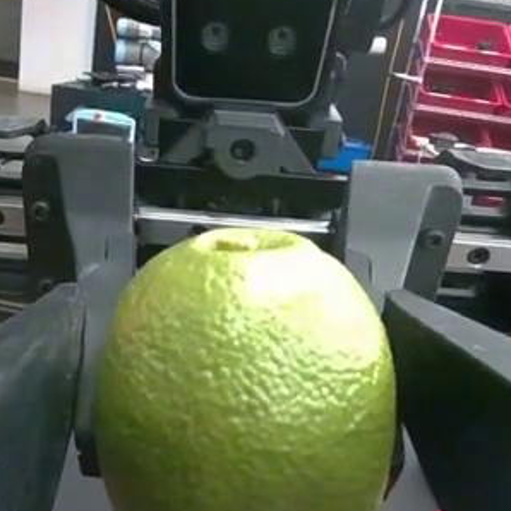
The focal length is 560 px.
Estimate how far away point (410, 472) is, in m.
0.505
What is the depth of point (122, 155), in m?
0.137
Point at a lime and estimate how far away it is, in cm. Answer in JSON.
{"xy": [244, 378], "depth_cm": 7.9}
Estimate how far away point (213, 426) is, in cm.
7.8
